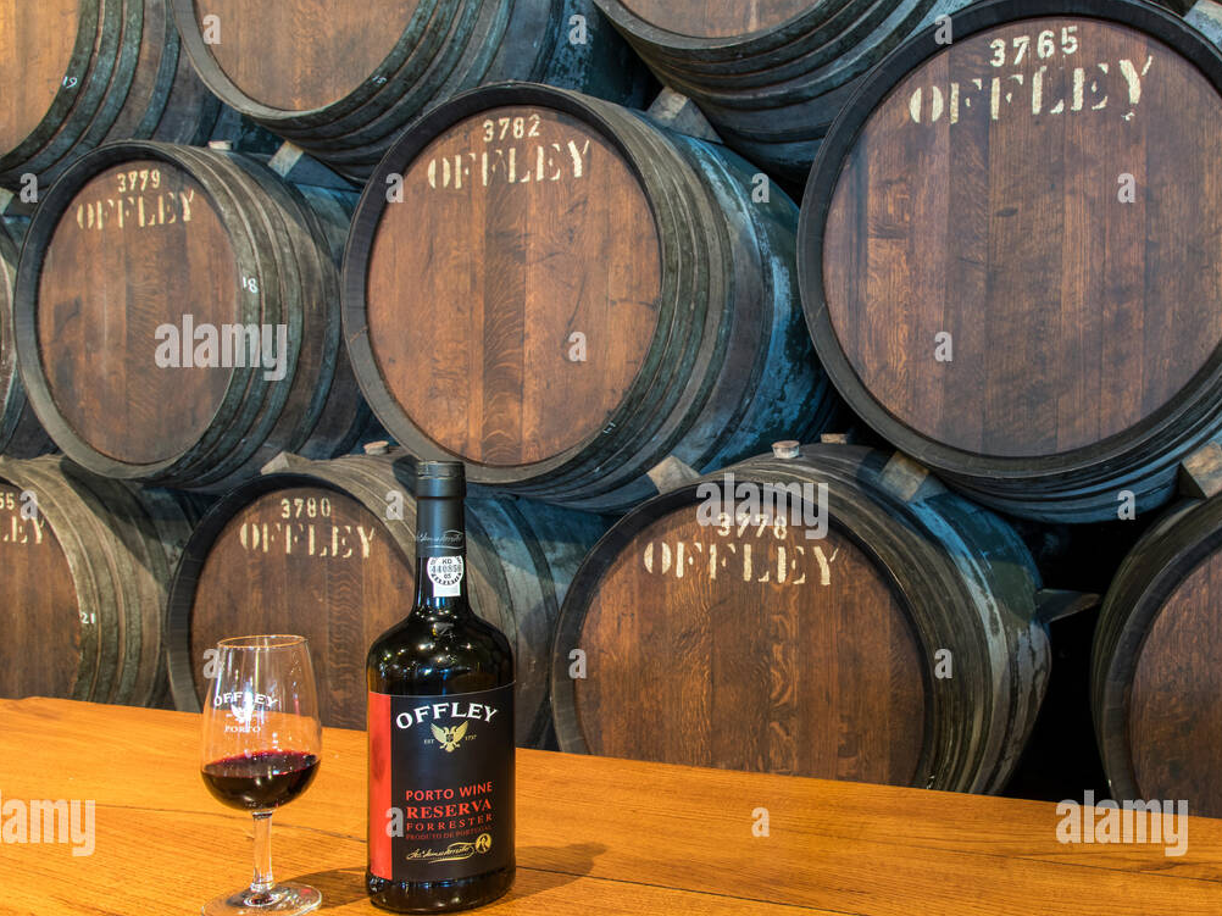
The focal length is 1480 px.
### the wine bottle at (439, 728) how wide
9.5 cm.

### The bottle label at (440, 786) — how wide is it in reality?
9.6 cm.

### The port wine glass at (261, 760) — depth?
99.3 cm.

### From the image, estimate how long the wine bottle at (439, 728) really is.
29.6 cm.

